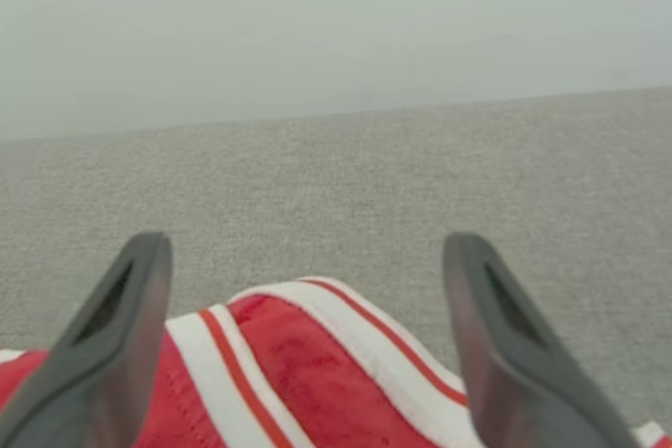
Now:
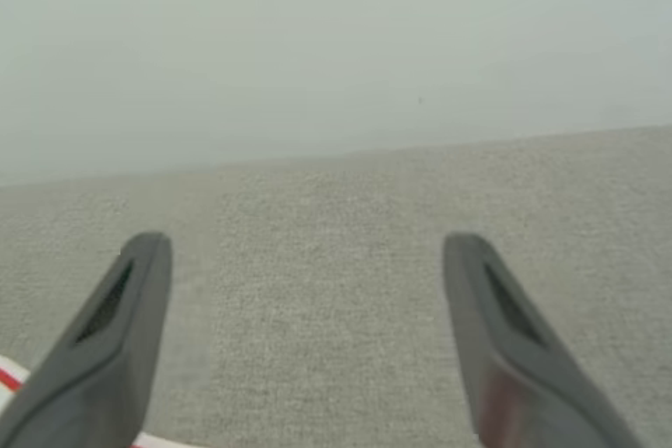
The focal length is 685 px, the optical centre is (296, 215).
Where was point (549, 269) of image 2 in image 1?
[541, 231]
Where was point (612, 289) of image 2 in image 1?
[607, 252]
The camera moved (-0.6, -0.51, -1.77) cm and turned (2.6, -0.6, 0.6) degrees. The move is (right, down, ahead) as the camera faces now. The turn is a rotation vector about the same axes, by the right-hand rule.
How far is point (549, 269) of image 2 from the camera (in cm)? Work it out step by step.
Match in image 1: (541, 231)
Lens distortion: small
Corrected for the turn = (541, 231) rotated by (-2.6, 0.6, -0.6) degrees = (550, 260)
Parallax in y = 260 - 269 = -9 px, too small to triangulate
Depth by eye: about 28.8 cm
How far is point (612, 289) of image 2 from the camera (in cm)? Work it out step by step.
Match in image 1: (607, 252)
Lens distortion: small
Corrected for the turn = (607, 252) rotated by (-2.6, 0.6, -0.6) degrees = (617, 280)
Parallax in y = 280 - 289 = -9 px, too small to triangulate
Depth by eye: about 27.2 cm
